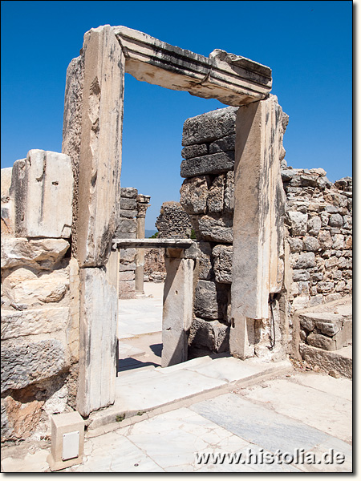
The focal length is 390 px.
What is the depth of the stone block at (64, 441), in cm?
245.9
